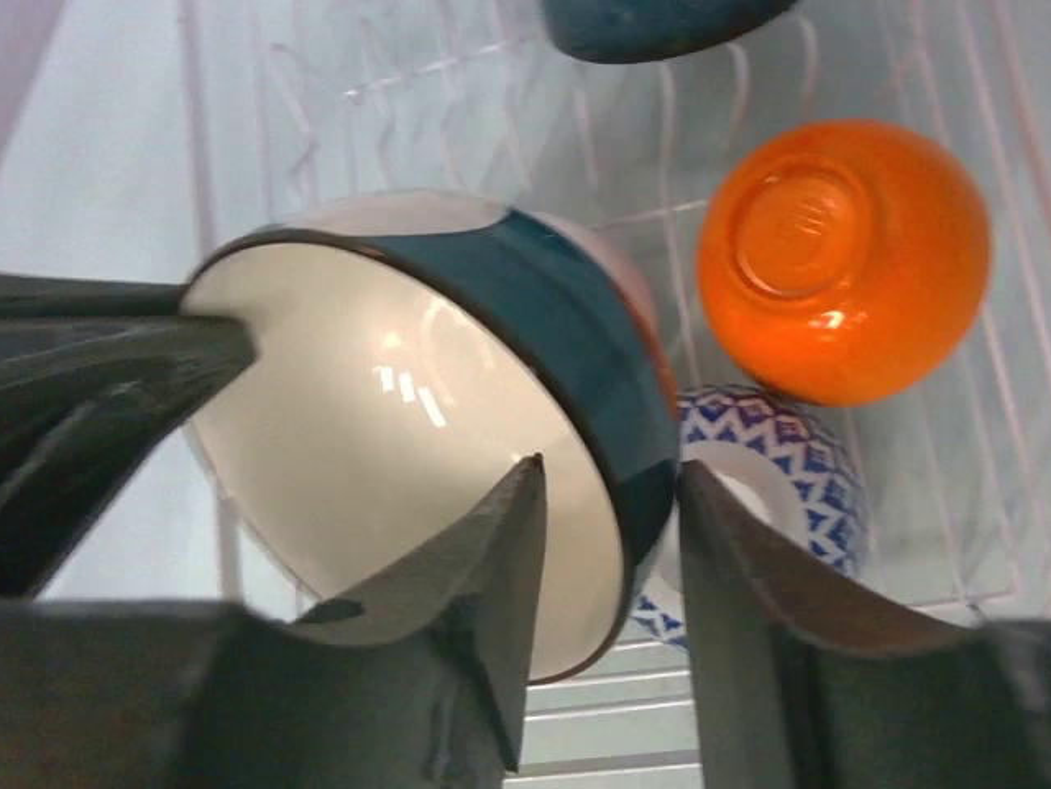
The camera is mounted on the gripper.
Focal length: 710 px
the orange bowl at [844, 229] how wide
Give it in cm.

About 10.4 cm.

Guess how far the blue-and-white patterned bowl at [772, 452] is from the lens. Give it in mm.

The camera is 262 mm from the blue-and-white patterned bowl at [772, 452].

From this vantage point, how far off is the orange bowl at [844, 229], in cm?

Around 23.8 cm.

